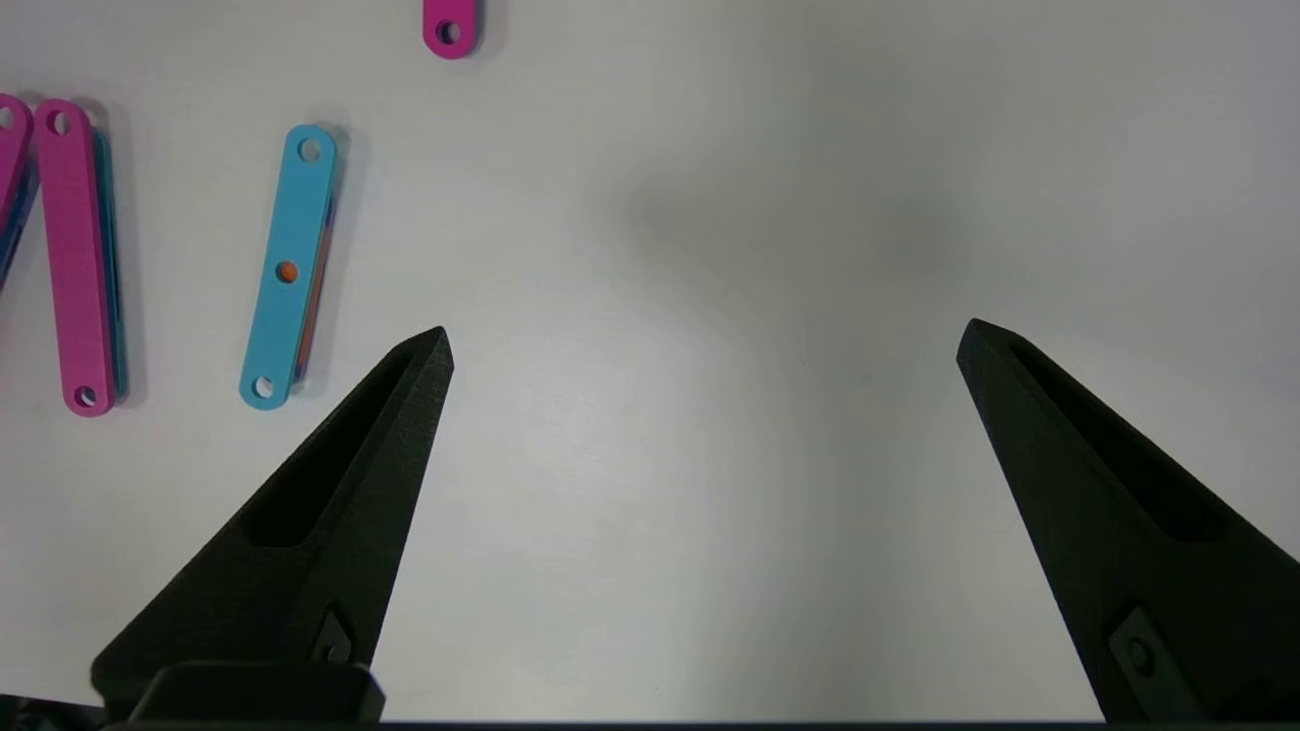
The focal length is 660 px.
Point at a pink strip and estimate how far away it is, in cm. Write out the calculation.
Pixel: (65, 158)
Edges: (61, 101), (90, 415)
Span in pixels = √((90 - 61)² + (415 - 101)²) = 315 px
Real span ≈ 12.8 cm
Depth = focal length · real span / span in pixels = 660 · 12.8 / 315 = 26.8 cm
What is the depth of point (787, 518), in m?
0.298
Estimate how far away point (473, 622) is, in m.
0.308
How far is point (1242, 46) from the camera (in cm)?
26.6
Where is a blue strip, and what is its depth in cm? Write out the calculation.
Pixel: (300, 216)
Edges: (263, 409), (316, 126)
Span in pixels = √((316 - 263)² + (409 - 126)²) = 288 px
Real span ≈ 11.9 cm
Depth = focal length · real span / span in pixels = 660 · 11.9 / 288 = 27.3 cm
